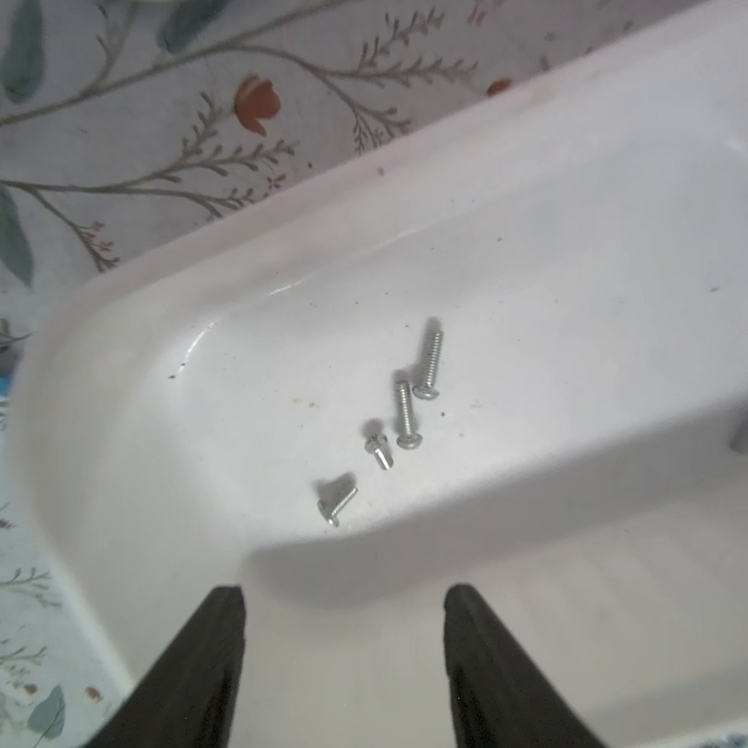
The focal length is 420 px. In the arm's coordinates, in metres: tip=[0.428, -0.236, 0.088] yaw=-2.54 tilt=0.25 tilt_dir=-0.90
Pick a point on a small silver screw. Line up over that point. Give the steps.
Small silver screw: pixel (410, 440)
Spot straight below the gripper: (357, 471)
Gap right in the picture: about 0.020 m
Gap up in the picture: about 0.013 m
Picture right, in the arm's axes = (cos(yaw), sin(yaw)) = (cos(-2.54), sin(-2.54)) = (-0.824, -0.566)
Picture up, in the arm's axes = (-sin(yaw), cos(yaw)) = (0.566, -0.824)
Move = gap right * picture right + gap up * picture up = 0.020 * (-0.824, -0.566) + 0.013 * (0.566, -0.824) = (-0.009, -0.022) m
Target = tip + move = (0.428, -0.236) + (-0.009, -0.022) = (0.419, -0.258) m
Distance to move = sqrt((-0.009)^2 + (-0.022)^2) = 0.024 m
Lined up to begin with (within 0.02 m)? 0.024 >= 0.02, so no
